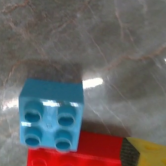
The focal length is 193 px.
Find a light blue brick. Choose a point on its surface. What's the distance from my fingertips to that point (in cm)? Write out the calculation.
Where the fingertips would meet: at (58, 146), depth ≈ 9.3 cm
Light blue brick: at (52, 120), depth ≈ 9.7 cm
Forward = object depth - fingertip depth = 9.7 - 9.3 = 0.4 cm
Right of the fingertips ≈ -0.3 cm
Down from the fingertips ≈ -1.2 cm
Distance = sqrt(forward^2 + right^2 + down^2) = sqrt(0.4^2 + (-0.3)^2 + (-1.2)^2) = 1.3 cm
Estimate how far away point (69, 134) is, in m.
0.10
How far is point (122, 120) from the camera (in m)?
0.12
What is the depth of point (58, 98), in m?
0.09
